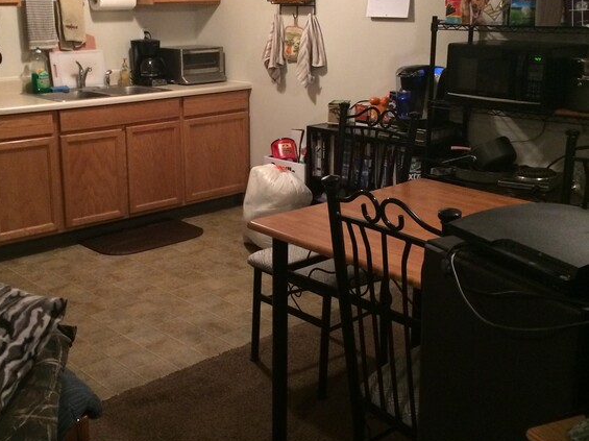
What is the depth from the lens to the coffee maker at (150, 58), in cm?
510.9
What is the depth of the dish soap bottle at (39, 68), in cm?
468.8
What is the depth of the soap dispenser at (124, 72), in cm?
510.2
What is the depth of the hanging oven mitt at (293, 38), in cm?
481.6
